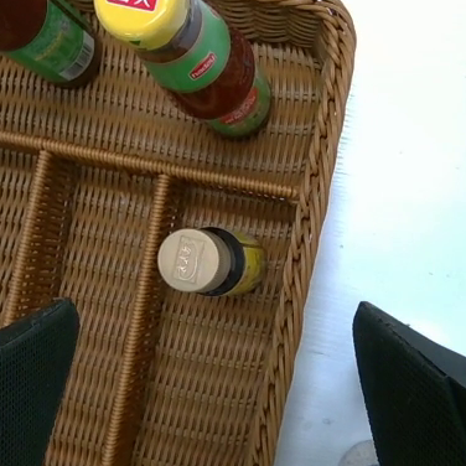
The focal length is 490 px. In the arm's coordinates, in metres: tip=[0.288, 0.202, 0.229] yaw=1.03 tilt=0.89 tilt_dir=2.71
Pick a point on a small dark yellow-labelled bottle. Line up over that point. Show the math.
Small dark yellow-labelled bottle: at (211, 260)
Going straight down, the gripper lands at: (263, 281)
Gap right in the picture ≈ -0.012 m
Gap up in the picture ≈ 0.016 m
Picture right, in the arm's axes = (cos(yaw), sin(yaw)) = (cos(1.03), sin(1.03)) = (0.515, 0.857)
Picture up, in the arm's axes = (-sin(yaw), cos(yaw)) = (-0.857, 0.515)
Move = gap right · picture right + gap up · picture up = -0.012 · (0.515, 0.857) + 0.016 · (-0.857, 0.515) = (-0.020, -0.002) m
Goal = tip + move = (0.288, 0.202) + (-0.020, -0.002) = (0.268, 0.200) m
Distance to move = √((-0.020)² + (-0.002)²) = 0.02010 m
Lined up before the move (within 0.02 m)? 0.02010 ≥ 0.02, so no
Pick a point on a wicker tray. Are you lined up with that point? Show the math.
Wicker tray: at (40, 192)
Going straight down, the gripper lands at: (263, 281)
Gap right in the picture ≈ -0.147 m
Gap up in the picture ≈ 0.059 m
Picture right, in the arm's axes = (cos(yaw), sin(yaw)) = (cos(1.03), sin(1.03)) = (0.515, 0.857)
Picture up, in the arm's axes = (-sin(yaw), cos(yaw)) = (-0.857, 0.515)
Move = gap right · picture right + gap up · picture up = -0.147 · (0.515, 0.857) + 0.059 · (-0.857, 0.515) = (-0.126, -0.096) m
Goal = tip + move = (0.288, 0.202) + (-0.126, -0.096) = (0.162, 0.106) m
Distance to move = √((-0.126)² + (-0.096)²) = 0.158 m
Lined up (within 0.02 m)? 0.158 ≥ 0.02, so no
